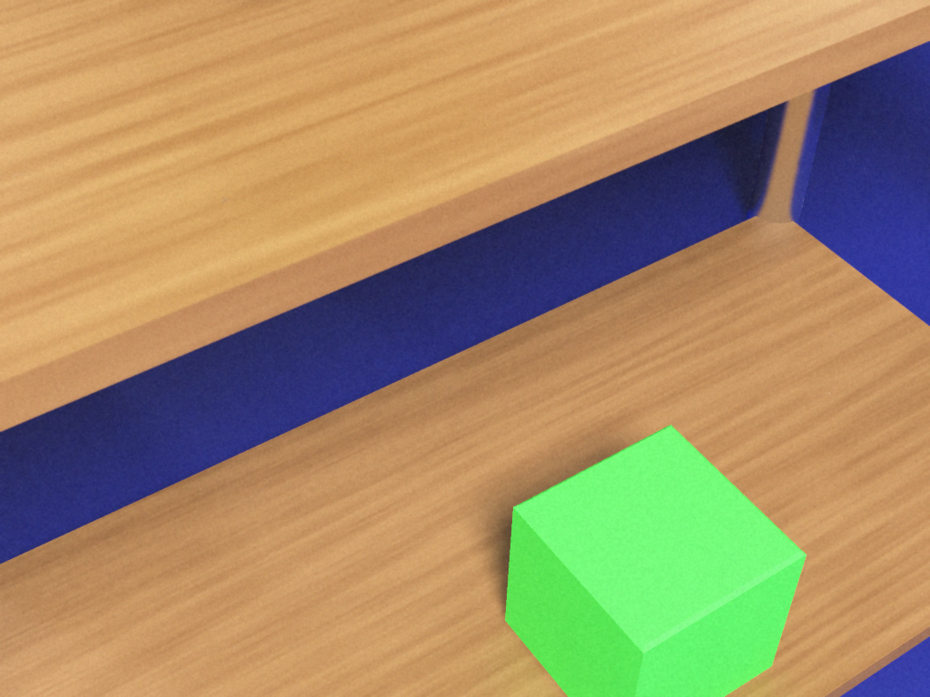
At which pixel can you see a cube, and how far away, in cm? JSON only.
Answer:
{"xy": [649, 576], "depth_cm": 32.3}

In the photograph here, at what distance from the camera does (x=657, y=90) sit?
0.179 metres

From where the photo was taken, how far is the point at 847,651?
367 mm

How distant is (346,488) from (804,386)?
5.68 inches

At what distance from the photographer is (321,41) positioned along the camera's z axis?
0.607 ft

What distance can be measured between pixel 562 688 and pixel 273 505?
98mm

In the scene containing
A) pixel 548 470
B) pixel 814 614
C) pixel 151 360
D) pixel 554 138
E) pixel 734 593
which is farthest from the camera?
pixel 548 470

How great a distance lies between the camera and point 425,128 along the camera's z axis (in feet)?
0.564

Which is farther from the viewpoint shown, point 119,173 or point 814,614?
point 814,614

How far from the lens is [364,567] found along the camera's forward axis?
0.383 meters

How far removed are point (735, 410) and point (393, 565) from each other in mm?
117

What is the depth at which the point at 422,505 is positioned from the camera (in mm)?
398

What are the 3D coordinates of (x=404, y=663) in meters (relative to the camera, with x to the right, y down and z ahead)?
(-0.015, 0.080, 0.362)

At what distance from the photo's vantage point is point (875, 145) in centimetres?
53.6

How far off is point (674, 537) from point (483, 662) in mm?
65

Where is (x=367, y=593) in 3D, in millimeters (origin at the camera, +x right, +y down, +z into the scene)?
(-26, 65, 377)

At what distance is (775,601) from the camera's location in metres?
0.336

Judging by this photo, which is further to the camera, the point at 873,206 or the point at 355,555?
the point at 873,206
